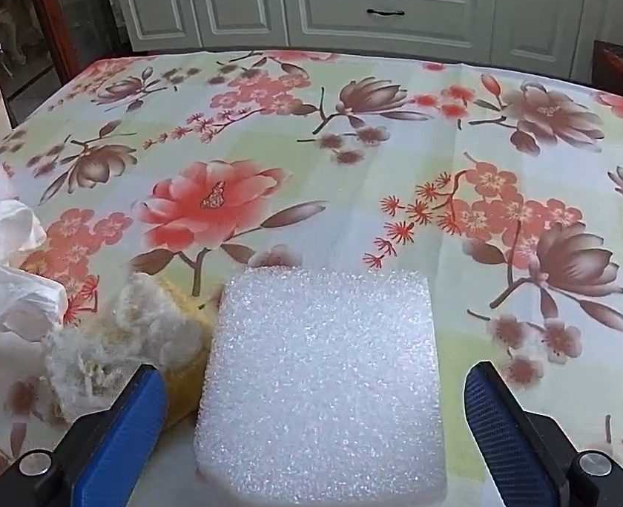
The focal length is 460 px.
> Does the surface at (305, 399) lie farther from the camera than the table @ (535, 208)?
No.
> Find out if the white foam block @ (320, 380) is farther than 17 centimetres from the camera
No.
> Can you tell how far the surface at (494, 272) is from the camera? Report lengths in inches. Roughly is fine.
7 inches.
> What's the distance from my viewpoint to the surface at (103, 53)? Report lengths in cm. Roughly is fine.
189 centimetres.
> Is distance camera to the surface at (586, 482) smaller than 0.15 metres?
Yes.
